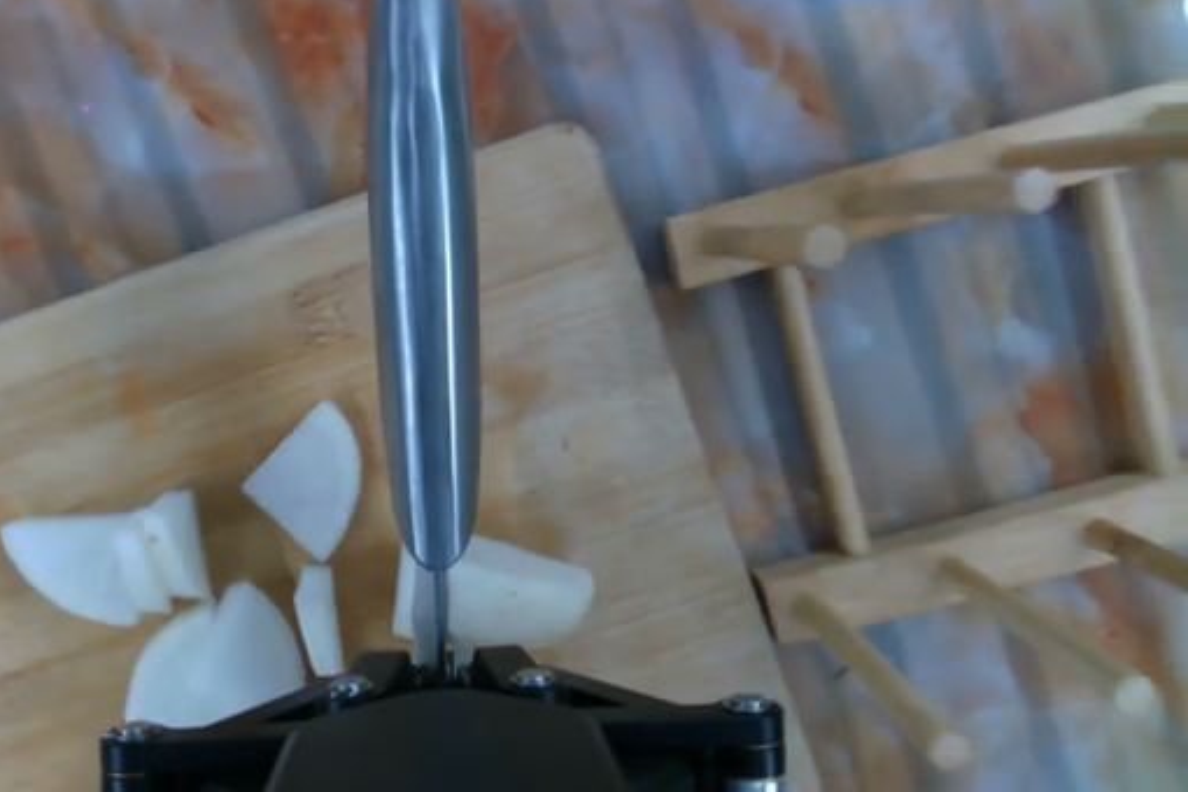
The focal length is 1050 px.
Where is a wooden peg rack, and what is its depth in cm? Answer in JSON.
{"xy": [1091, 525], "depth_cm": 31.2}
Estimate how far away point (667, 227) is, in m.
0.307
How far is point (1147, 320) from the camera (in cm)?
32.1
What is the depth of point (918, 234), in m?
0.320
